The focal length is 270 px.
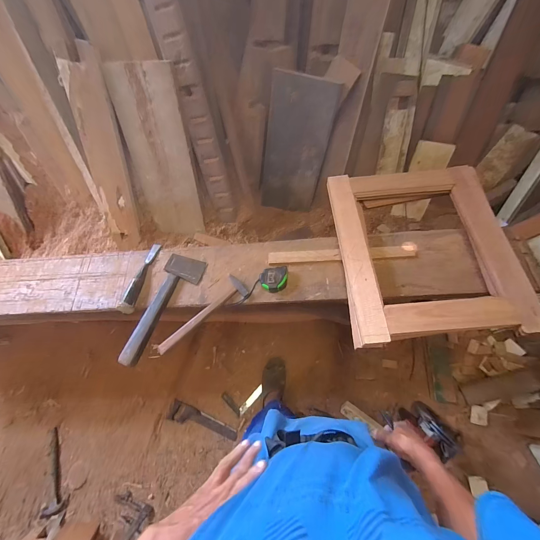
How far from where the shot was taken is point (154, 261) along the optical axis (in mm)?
851

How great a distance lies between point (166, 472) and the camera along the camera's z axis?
1.176m

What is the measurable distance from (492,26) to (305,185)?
1139 millimetres

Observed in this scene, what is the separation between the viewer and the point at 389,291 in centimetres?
73.8

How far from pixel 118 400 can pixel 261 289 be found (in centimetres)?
108.2

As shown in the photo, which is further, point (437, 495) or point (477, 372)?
point (477, 372)

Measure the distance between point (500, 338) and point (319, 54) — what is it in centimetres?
150.2

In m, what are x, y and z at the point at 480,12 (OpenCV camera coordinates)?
(0.903, -1.103, 1.136)

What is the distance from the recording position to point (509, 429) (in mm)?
1178

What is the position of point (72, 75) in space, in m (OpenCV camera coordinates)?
(-0.738, -0.727, 0.987)

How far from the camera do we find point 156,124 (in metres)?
1.080

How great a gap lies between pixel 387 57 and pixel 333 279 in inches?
46.32

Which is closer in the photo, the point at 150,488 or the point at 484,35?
the point at 150,488

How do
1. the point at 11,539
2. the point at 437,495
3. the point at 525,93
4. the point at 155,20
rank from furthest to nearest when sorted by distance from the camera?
1. the point at 525,93
2. the point at 11,539
3. the point at 155,20
4. the point at 437,495

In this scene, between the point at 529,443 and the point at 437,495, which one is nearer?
the point at 437,495

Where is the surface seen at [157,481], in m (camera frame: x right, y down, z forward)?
(-0.484, 0.909, 1.161)

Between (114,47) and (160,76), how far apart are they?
0.183 metres

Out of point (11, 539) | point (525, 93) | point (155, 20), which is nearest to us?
point (155, 20)

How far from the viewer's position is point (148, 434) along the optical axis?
4.091 feet

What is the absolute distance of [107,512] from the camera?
43.88 inches

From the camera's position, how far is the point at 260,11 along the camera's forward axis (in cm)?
107.5

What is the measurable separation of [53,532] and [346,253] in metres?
1.527

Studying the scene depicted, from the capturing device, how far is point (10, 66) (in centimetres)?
100.8
